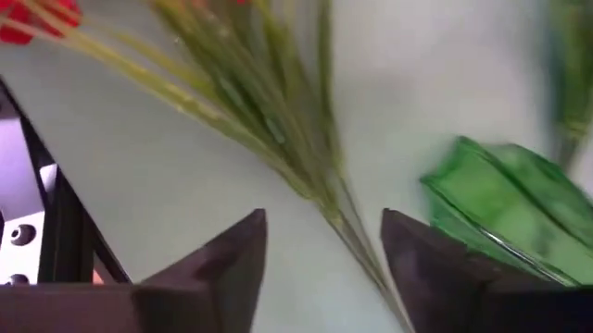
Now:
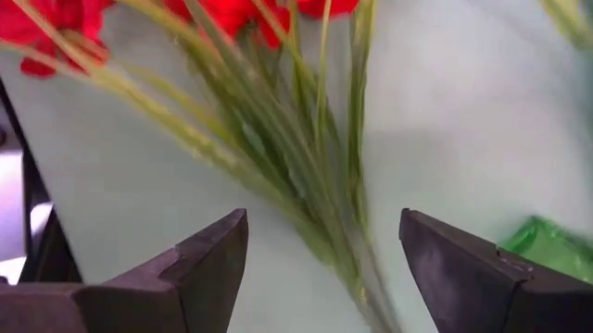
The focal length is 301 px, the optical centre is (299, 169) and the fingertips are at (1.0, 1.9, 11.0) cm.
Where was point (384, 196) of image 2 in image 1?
[351, 132]
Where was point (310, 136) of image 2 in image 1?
[283, 85]
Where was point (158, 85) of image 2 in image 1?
[139, 46]
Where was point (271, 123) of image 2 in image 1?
[247, 76]
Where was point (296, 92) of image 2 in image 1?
[267, 45]
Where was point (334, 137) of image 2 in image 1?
[304, 84]
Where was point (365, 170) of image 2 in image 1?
[335, 112]
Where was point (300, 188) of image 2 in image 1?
[277, 134]
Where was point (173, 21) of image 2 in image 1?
out of view
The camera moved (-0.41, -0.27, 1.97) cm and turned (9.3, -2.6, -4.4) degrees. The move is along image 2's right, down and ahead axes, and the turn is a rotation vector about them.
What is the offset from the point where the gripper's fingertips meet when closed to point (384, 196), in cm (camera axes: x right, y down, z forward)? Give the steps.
In image 1: (351, 132)
Lens distortion: small
Without the rotation = (351, 132) rotated by (-9.3, 2.6, 4.4) degrees = (366, 186)
Parallax in x = 366 - 384 = -18 px
Pixels from centre = 366 - 299 = 67 px
Depth = (focal length * move right - pixels from centre * move ahead) / parallax = (301 * (-0.41) - 67 * 1.97) / (-18) = (-123.41 - 131.99) / (-18) = -255.4 / (-18) = 14.2 cm
Right of the camera = (x - centre x) * depth / focal length = (384 - 299) * 14.2 / 301 = 4.0 cm
Down from the camera = (y - centre y) * depth / focal length = (196 - 169) * 14.2 / 301 = 1.3 cm
Offset = (right, down, depth) - fingertips = (4.0, 1.3, 14.2) - (1.0, 1.9, 11.0) = (3.0, -0.6, 3.2) cm
Between the fingers? no
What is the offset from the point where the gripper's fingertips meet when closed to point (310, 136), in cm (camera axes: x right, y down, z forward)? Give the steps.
In image 1: (283, 85)
Lens distortion: small
Without the rotation = (283, 85) rotated by (-9.3, 2.6, 4.4) degrees = (301, 135)
Parallax in x = 301 - 310 = -9 px, too small to triangulate
Depth: about 13.1 cm
Right of the camera = (x - centre x) * depth / focal length = (310 - 299) * 13.1 / 301 = 0.5 cm
Down from the camera = (y - centre y) * depth / focal length = (136 - 169) * 13.1 / 301 = -1.4 cm
Offset = (right, down, depth) - fingertips = (0.5, -1.4, 13.1) - (1.0, 1.9, 11.0) = (-0.5, -3.3, 2.1) cm
Between the fingers? no
